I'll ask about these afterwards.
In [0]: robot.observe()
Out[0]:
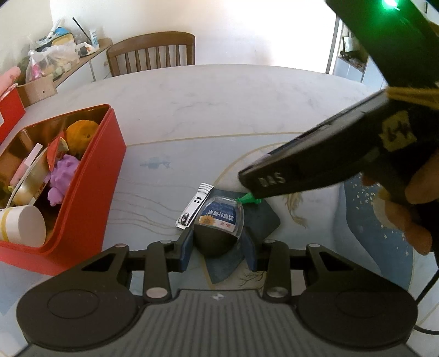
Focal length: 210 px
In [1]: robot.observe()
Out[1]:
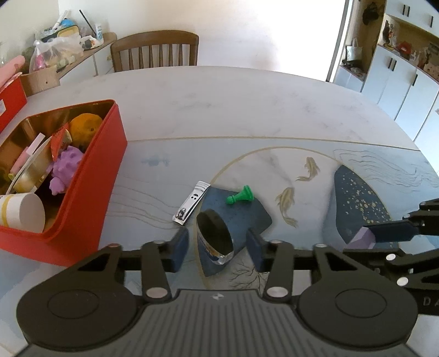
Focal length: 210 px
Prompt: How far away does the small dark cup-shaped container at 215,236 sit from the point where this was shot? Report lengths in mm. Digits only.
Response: 131

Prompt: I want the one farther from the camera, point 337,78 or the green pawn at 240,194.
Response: point 337,78

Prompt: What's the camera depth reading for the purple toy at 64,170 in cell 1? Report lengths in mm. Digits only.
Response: 155

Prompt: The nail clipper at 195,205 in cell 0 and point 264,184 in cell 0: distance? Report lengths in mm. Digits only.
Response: 85

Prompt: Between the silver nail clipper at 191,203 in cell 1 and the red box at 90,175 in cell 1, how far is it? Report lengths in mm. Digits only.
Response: 98

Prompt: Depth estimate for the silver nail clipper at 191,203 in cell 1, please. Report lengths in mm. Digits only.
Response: 194

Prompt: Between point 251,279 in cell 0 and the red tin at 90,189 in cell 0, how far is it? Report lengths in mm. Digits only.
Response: 154

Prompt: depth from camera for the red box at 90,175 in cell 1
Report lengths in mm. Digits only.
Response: 157

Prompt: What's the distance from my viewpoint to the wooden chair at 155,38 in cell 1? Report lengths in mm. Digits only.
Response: 815

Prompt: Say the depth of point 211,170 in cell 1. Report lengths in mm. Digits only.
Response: 232

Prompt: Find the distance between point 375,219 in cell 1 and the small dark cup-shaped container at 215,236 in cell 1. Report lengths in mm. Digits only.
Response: 210

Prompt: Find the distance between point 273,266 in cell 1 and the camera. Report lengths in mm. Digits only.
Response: 77

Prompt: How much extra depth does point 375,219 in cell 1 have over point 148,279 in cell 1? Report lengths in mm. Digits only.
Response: 130

